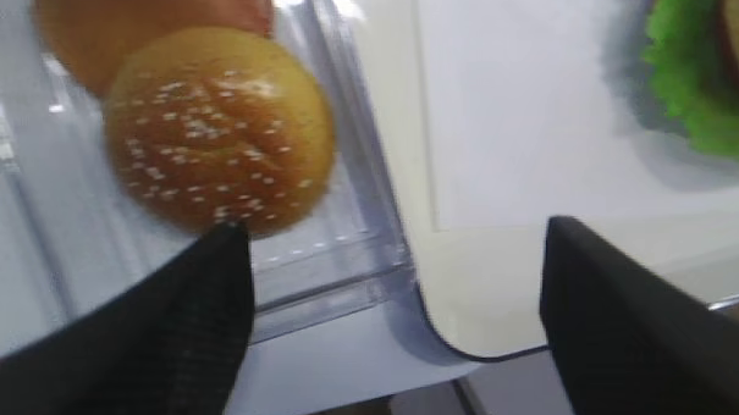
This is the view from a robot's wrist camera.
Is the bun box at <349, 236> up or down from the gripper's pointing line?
down
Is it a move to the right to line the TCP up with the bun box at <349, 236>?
no
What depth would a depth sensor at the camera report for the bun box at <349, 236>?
11.1 inches
